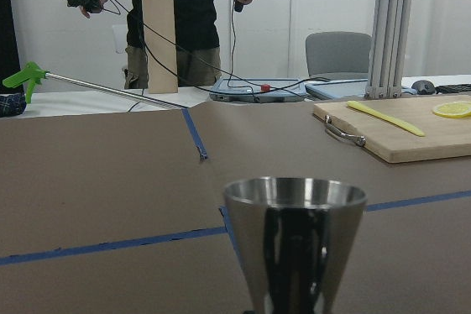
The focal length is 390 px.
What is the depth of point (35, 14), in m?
2.248
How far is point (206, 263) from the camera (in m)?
0.289
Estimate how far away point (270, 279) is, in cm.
15.4
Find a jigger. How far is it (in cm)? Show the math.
Position in the image: (295, 224)
Opposite edges: (237, 250), (350, 250)
Apparent size = 350 − 237 = 113 px
Real size ≈ 4.7 cm
Distance = focal length × real size / apparent size = 390 × 4.7 / 113 = 16.2 cm
